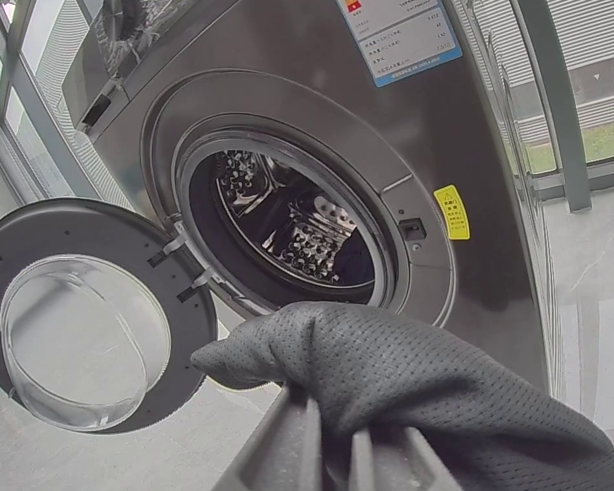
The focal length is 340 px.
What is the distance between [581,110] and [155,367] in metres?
1.21

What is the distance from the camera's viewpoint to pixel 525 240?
252 mm

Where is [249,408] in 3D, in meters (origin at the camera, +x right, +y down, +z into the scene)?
(-0.153, 0.435, 0.862)

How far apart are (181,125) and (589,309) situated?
0.81 metres

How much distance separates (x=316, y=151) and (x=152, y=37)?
21.0 centimetres

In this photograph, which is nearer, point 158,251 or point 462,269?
point 462,269

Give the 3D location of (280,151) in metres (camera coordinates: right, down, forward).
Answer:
(-0.027, -0.092, 0.319)

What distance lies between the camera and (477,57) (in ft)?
0.60

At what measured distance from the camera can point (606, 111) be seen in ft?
2.25

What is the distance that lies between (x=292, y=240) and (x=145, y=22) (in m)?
0.56

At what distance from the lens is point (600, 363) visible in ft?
1.57

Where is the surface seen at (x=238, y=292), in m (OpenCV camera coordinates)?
(-0.120, 0.084, 0.593)

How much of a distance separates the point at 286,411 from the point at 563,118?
36.21 inches

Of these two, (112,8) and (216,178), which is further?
(216,178)

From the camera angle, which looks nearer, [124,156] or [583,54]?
[124,156]

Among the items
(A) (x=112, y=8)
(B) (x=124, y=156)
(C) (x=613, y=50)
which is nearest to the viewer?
(A) (x=112, y=8)

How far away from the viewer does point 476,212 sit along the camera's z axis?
0.837 ft

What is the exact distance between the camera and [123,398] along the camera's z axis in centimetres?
55.7

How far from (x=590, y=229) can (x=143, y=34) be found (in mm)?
1016

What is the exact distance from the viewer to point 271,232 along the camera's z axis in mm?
721

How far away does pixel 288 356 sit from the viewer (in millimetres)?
85

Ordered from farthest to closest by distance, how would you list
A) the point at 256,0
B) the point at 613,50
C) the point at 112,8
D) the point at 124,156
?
the point at 613,50 > the point at 124,156 > the point at 112,8 > the point at 256,0

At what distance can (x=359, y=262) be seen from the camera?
0.60 m
